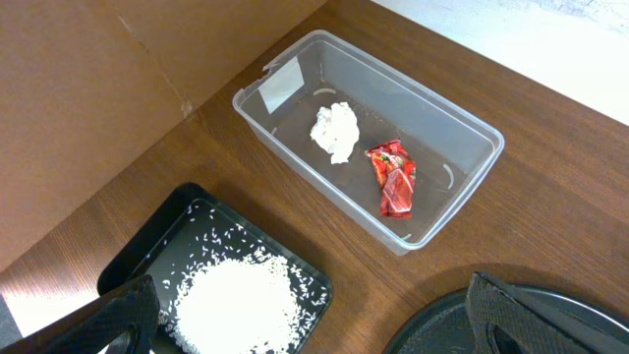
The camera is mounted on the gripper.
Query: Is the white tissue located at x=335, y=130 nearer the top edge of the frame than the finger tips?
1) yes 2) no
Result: 1)
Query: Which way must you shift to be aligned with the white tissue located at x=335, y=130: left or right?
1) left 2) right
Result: 2)
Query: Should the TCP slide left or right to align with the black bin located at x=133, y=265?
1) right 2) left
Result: 2)
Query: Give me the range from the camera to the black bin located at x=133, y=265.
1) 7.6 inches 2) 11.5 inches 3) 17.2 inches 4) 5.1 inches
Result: 3)
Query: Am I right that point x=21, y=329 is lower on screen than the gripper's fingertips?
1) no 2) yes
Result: 2)
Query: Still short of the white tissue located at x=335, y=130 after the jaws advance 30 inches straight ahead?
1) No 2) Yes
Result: 1)
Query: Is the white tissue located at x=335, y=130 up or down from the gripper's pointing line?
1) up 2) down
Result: 2)
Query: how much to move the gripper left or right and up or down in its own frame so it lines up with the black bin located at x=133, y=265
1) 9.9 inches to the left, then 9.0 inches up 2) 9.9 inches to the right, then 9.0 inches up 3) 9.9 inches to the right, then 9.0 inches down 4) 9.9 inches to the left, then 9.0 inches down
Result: 4)
